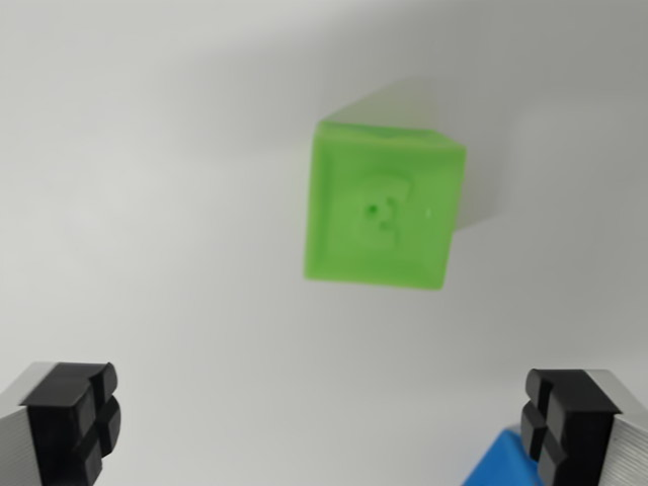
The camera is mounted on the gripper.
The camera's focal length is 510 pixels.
Relative to the camera, point x=403, y=354 sits at a depth of 26 cm.
Relative to the camera, point x=309, y=81 sits at a depth of 22 cm.
Relative to the camera, point x=335, y=318 sits at a depth of 26 cm.
Relative to the camera, point x=484, y=147 sits at a depth of 23 cm.
Relative to the camera, point x=438, y=226 sits at a depth of 19 cm.
Relative to the camera, point x=340, y=130 sits at a depth of 20 cm.
